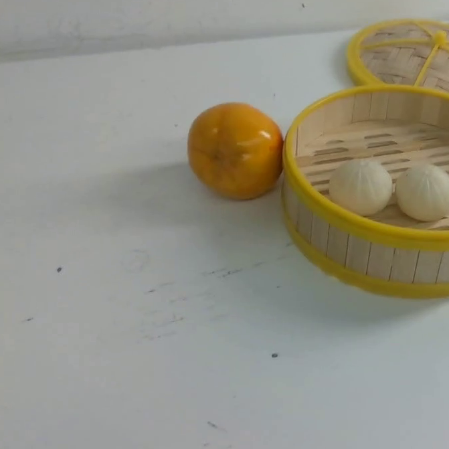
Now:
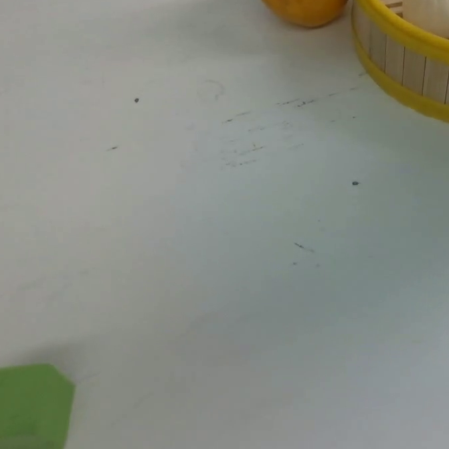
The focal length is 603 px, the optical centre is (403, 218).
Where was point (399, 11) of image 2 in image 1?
[326, 189]
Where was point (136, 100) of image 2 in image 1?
[59, 269]
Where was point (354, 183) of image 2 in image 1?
[274, 355]
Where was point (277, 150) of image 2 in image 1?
[199, 320]
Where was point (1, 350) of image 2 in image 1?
out of view
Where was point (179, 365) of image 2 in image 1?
out of view
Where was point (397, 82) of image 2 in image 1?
[322, 254]
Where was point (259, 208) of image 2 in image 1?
[175, 383]
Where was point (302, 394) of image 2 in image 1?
out of view
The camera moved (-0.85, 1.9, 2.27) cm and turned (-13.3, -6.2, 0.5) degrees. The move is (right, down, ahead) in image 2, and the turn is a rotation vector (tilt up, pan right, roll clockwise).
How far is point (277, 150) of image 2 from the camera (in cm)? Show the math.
In image 1: (199, 320)
Lens distortion: small
Without the rotation = (199, 320) rotated by (13.3, 6.2, -0.5) degrees = (272, 179)
Parallax in y = 179 - 150 = 29 px
Pixels from centre = 179 - 218 = -39 px
Depth = (focal length × move down - pixels from centre × move ahead) / parallax = (603 × 1.9 - (-39) × 2.27) / 29 = (1145.7 - (-88.53)) / 29 = 1234.23 / 29 = 42.6 cm
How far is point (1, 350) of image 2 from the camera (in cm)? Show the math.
In image 1: out of view, so can't triangulate
Depth ≈ 33.5 cm
